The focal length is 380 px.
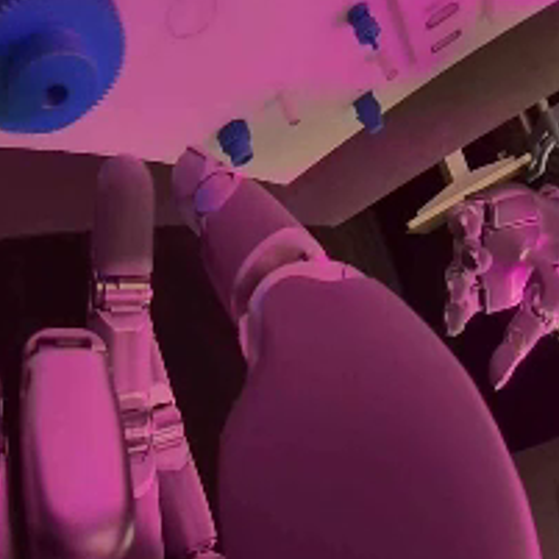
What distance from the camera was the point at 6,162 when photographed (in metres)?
0.16

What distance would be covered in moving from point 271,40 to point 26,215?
182 mm

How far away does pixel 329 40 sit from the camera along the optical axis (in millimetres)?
214

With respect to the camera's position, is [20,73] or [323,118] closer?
[20,73]

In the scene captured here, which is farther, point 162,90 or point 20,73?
point 162,90

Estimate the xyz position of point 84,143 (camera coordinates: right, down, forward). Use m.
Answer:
(-0.104, -0.063, 0.183)

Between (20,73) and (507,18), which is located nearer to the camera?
(20,73)

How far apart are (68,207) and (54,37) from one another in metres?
0.16

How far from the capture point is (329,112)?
303 millimetres

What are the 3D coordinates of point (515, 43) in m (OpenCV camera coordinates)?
(0.242, -0.196, 0.322)

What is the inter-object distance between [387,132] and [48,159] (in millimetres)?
353

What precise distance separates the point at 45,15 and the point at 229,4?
0.272 feet

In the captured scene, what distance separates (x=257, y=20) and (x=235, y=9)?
0.65 inches

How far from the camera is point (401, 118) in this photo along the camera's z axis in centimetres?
39.2

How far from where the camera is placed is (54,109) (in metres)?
0.12

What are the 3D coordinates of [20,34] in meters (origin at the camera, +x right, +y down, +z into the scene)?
(-0.079, -0.067, 0.094)

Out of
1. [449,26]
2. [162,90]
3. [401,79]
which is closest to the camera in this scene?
[162,90]

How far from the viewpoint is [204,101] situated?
210 millimetres

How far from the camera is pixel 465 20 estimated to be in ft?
0.78

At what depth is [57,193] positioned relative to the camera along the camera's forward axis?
218 millimetres

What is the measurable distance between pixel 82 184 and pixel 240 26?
0.14 metres

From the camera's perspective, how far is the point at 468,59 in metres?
0.32

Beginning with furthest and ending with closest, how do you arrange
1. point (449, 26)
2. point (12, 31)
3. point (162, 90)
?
1. point (449, 26)
2. point (162, 90)
3. point (12, 31)
